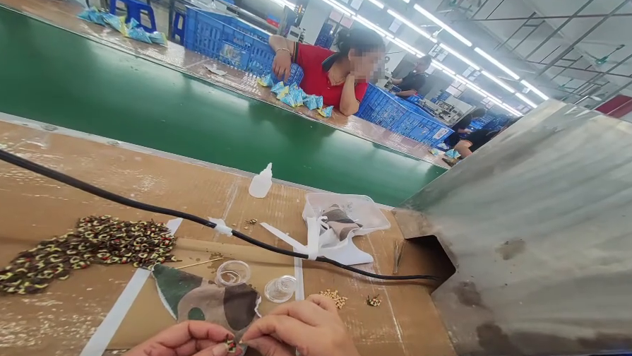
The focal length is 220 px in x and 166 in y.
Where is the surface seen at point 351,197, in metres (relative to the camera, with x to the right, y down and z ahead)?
(0.079, 0.061, 0.497)

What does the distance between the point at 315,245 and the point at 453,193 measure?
320 mm

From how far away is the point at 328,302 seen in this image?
0.717 feet

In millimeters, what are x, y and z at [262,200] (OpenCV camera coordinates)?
(-103, 59, 431)

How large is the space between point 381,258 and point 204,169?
0.41 meters

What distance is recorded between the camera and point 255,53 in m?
1.16

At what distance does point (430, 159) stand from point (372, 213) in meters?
1.23

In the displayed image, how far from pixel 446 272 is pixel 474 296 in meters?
0.12

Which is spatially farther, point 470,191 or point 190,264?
point 470,191

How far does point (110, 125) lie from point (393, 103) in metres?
1.53

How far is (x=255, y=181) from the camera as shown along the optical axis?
0.41 meters

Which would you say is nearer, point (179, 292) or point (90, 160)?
point (179, 292)

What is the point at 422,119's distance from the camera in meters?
1.57

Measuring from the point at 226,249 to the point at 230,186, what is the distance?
168 millimetres

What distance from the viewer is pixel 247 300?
0.25m

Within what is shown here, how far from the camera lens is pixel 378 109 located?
1.74 m

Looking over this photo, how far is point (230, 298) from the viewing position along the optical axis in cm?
24.6

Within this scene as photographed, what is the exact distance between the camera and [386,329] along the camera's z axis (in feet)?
0.95

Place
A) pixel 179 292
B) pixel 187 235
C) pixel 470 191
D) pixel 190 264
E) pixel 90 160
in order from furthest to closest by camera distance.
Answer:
pixel 470 191 → pixel 90 160 → pixel 187 235 → pixel 190 264 → pixel 179 292

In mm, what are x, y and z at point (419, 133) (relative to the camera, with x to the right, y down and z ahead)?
(705, -392, 1589)

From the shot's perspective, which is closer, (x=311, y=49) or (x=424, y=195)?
(x=424, y=195)

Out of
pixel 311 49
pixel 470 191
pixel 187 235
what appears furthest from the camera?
pixel 311 49

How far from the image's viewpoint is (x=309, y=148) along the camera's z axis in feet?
5.24
